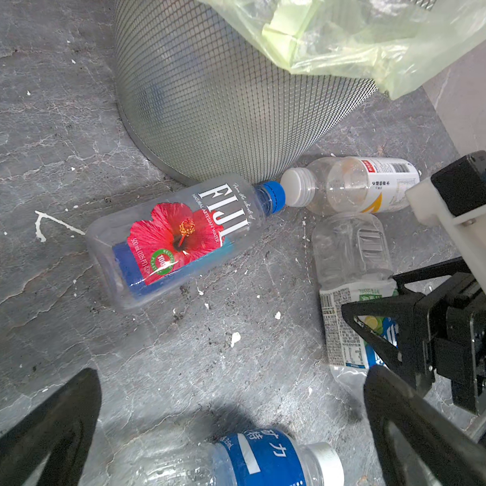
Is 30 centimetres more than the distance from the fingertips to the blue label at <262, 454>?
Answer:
yep
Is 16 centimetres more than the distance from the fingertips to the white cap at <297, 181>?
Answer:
nope
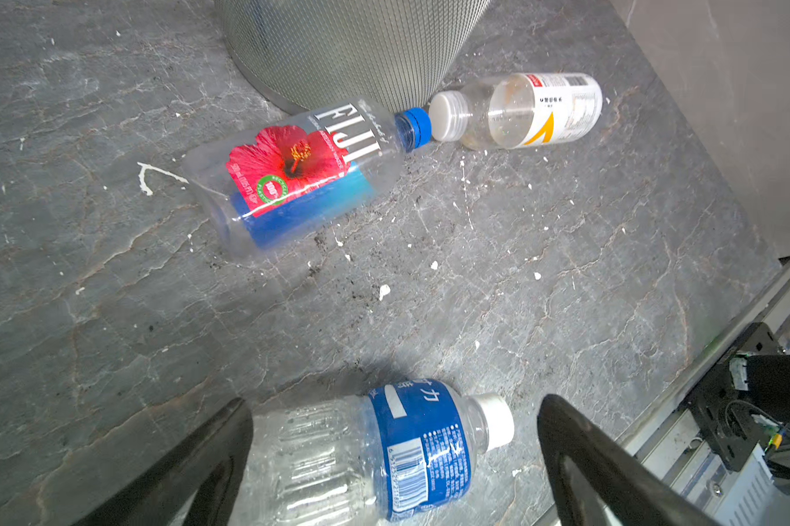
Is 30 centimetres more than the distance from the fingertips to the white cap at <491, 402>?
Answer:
yep
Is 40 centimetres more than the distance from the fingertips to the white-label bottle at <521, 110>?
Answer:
yep
